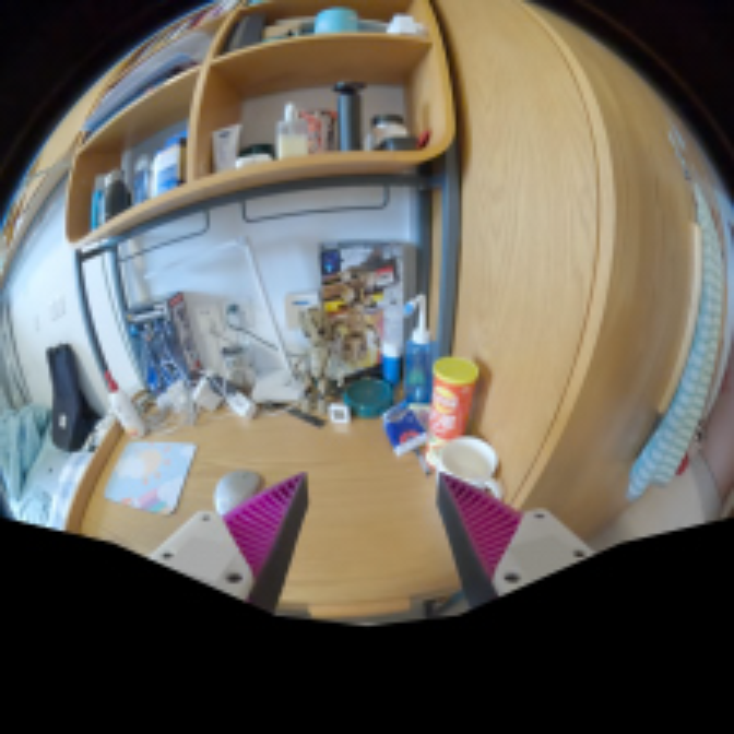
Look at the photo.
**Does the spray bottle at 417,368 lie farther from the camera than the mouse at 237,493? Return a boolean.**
true

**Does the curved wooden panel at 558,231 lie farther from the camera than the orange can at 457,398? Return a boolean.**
false

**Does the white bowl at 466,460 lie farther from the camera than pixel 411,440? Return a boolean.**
false

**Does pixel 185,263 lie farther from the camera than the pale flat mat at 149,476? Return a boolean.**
true

